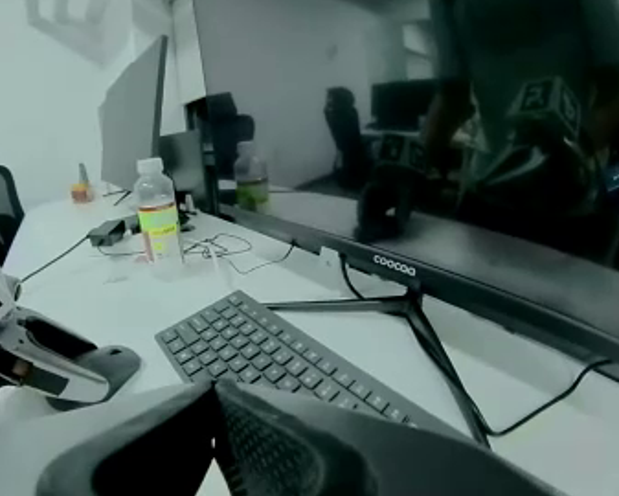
[INFO] nearer item, the surface at (204, 274) vs the surface at (98, 138): The surface at (204, 274)
[INFO] the surface at (258, 338) to the surface at (98, 138) straight line: 204.7 centimeters
[INFO] closest between the surface at (54, 17) and the surface at (355, 11): The surface at (355, 11)
[INFO] the surface at (109, 204) distance from viewpoint: 94.4 centimeters
[INFO] nearer to lens (the surface at (234, 430) / the surface at (258, 338)): The surface at (234, 430)
[INFO] real distance the surface at (355, 11) to the surface at (54, 17): 225.8 centimeters
